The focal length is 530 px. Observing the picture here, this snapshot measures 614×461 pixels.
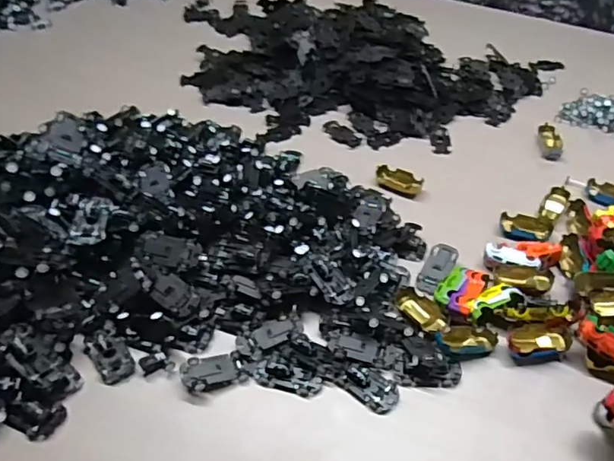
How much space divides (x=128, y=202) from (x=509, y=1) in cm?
205.8

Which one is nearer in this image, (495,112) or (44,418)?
(44,418)

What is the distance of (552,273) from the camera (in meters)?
0.555

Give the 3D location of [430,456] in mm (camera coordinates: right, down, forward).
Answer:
(103, 189, 412)

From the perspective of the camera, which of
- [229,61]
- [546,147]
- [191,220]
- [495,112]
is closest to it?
[191,220]

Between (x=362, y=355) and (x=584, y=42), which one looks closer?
(x=362, y=355)

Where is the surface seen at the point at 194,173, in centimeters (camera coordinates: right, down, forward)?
(-11.8, -5.8, 62.6)

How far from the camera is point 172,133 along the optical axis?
2.437 ft

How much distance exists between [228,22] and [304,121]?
0.347m

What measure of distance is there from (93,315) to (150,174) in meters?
0.175

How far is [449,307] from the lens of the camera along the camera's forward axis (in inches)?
20.28

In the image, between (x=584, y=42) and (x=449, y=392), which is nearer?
(x=449, y=392)

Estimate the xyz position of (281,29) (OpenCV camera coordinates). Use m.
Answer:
(-0.032, -0.321, 0.943)

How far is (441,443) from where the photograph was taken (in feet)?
1.379

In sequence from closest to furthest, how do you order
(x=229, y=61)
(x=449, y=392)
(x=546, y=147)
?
(x=449, y=392) → (x=546, y=147) → (x=229, y=61)

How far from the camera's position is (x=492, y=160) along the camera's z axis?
735mm

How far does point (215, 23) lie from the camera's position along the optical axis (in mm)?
1063

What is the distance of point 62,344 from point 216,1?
813 millimetres

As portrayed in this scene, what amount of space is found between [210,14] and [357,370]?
0.827 metres

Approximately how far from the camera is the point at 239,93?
85.5 centimetres

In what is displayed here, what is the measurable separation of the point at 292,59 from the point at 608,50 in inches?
22.98

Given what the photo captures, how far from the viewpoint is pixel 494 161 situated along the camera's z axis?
2.402 feet

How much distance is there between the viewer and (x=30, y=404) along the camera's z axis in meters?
0.478
